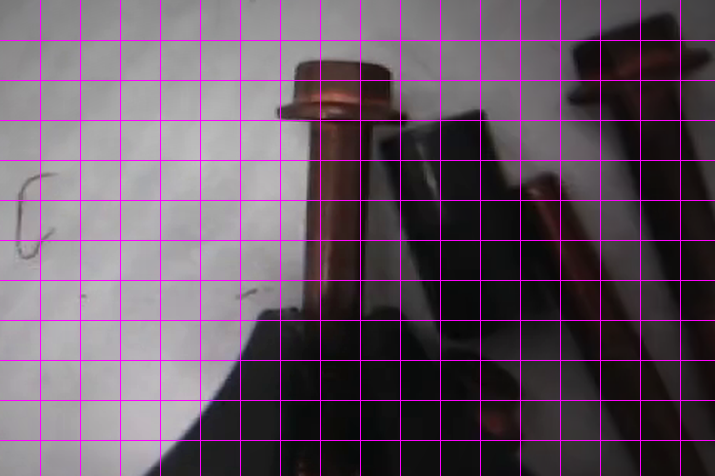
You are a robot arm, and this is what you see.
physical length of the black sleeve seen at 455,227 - 3.4 cm.
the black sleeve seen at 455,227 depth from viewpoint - 11.6 cm.
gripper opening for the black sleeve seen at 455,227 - 1.7 cm.
